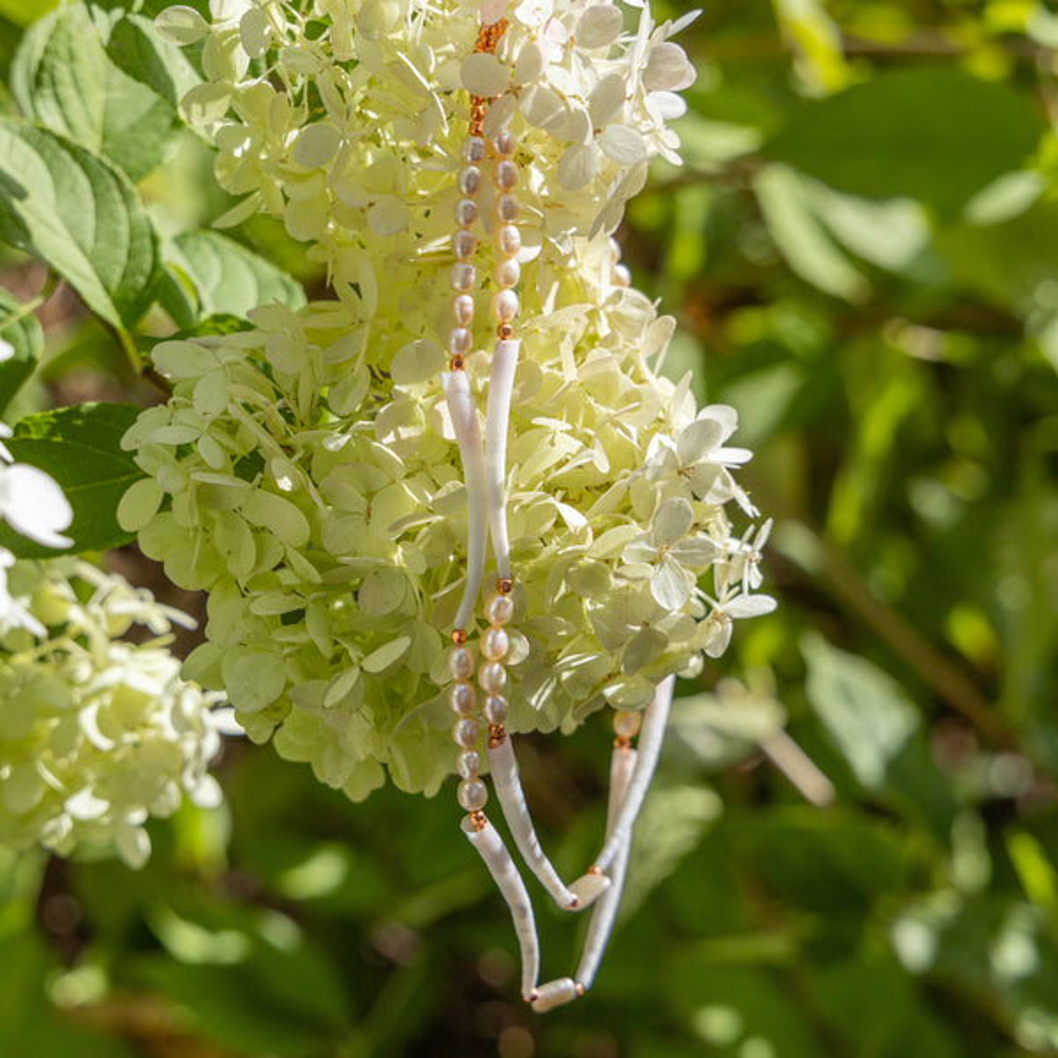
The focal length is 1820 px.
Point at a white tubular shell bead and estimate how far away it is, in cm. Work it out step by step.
Position in the image: (473, 484)
Edges: (462, 371), (468, 623)
Apparent size = sqrt((468 - 462)^2 + (623 - 371)^2) = 252 px
Physical size: about 4.0 cm
Distance from the camera = focal length * physical size / apparent size = 1820 * 4.0 / 252 = 28.9 cm
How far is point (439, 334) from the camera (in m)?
0.306
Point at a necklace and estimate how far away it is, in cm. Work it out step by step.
Position in the image: (499, 605)
Edges: (492, 6), (563, 1000)
Apparent size = sqrt((563 - 492)^2 + (1000 - 6)^2) = 997 px
Physical size: about 16.3 cm
Distance from the camera = focal length * physical size / apparent size = 1820 * 16.3 / 997 = 29.8 cm
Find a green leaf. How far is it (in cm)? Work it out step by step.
Position in the image: (914, 134)
Edges: (766, 149), (1041, 127)
Apparent size = sqrt((1041 - 766)^2 + (149 - 127)^2) = 276 px
Physical size: about 8.4 cm
Distance from the camera = focal length * physical size / apparent size = 1820 * 8.4 / 276 = 55.4 cm
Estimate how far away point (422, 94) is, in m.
0.293
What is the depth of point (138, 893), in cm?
56.9
